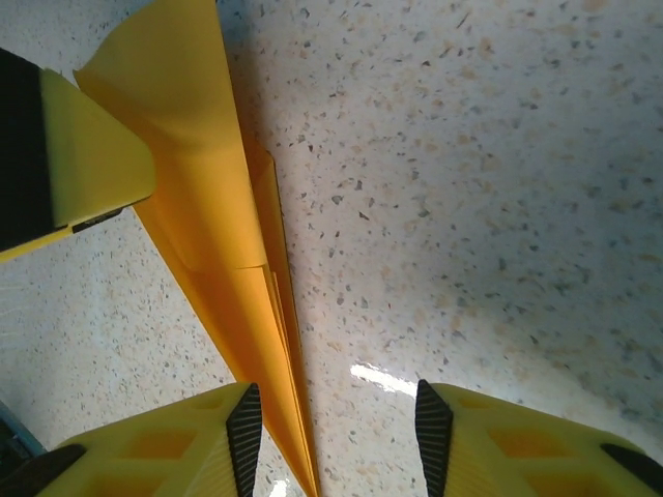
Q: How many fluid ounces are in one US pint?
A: 16 US fluid ounces.
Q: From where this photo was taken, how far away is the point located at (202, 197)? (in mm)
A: 153
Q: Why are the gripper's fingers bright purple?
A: They're yellow and black, not purple.
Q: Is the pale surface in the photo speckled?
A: Yes, it's speckled.
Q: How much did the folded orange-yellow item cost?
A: I can't tell its price from a photo.
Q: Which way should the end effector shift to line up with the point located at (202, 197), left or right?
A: left
